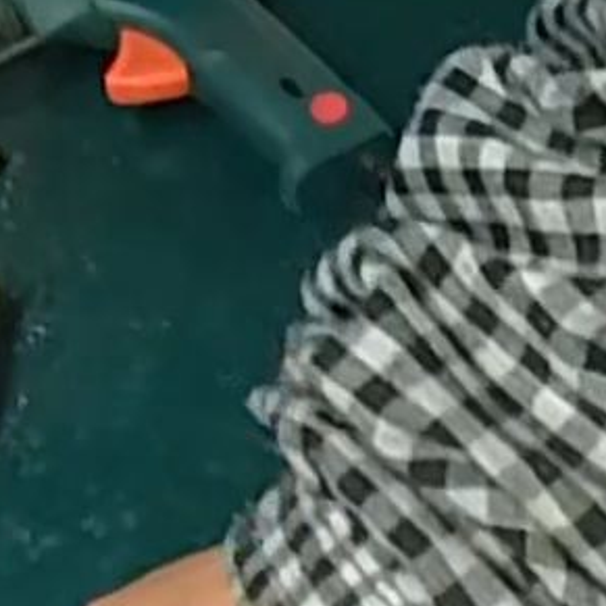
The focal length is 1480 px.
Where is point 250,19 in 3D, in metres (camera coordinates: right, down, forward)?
(-0.017, -0.094, 0.500)

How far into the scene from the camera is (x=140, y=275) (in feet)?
1.549

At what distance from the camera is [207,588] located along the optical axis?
270mm

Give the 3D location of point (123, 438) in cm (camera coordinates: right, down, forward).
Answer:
(-5.2, 3.9, 43.2)

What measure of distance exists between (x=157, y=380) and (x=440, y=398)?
224mm

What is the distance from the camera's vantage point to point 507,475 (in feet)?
0.750

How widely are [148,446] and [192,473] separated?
0.055ft

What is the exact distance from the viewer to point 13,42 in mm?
513

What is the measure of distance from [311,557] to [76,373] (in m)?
0.213

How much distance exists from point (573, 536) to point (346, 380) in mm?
44

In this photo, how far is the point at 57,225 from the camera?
1.597 feet

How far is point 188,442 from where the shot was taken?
16.91 inches

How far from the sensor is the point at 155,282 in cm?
47.0

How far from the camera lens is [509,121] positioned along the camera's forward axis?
27.7 cm

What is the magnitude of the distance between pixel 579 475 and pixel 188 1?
31.3 cm

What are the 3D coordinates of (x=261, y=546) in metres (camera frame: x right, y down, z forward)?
(-0.007, 0.043, 0.259)

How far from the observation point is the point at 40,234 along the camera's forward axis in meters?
0.485
